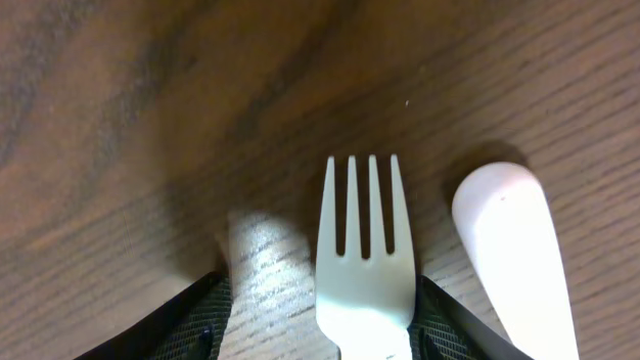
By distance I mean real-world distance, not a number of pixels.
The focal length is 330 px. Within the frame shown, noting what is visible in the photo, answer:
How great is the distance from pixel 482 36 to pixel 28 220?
0.122m

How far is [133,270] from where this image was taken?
93mm

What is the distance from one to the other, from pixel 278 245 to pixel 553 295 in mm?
76

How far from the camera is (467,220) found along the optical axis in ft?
0.265

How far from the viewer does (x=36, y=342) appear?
0.337 feet

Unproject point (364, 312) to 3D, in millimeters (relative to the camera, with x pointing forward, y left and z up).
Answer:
(86, -11, -34)

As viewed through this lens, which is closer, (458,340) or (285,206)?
(458,340)

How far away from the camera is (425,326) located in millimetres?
83

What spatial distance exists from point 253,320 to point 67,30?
0.286ft

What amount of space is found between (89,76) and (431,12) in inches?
3.06

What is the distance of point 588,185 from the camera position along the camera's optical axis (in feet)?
0.273

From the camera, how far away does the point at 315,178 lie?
0.083 metres

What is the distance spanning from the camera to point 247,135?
0.079m

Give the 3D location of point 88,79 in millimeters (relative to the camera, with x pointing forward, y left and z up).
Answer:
(75, 53, 23)

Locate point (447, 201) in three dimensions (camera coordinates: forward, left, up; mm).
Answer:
(85, -32, -6)

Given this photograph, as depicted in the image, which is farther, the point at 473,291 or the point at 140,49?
the point at 473,291

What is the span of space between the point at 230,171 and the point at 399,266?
1.92 inches

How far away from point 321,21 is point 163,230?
0.217 ft

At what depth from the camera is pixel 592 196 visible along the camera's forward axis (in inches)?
3.31

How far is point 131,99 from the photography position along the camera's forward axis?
7.7 centimetres
